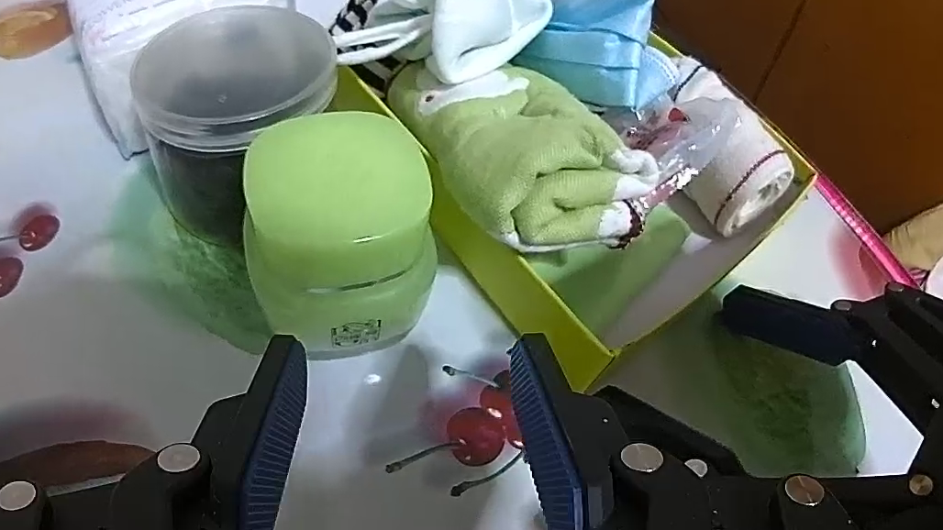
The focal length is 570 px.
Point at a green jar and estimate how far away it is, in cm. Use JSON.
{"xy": [338, 190], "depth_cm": 13.9}
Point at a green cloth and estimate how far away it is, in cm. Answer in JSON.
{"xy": [521, 153], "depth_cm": 14.6}
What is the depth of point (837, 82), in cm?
71.3
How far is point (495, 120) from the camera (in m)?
0.169
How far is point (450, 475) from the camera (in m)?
0.151
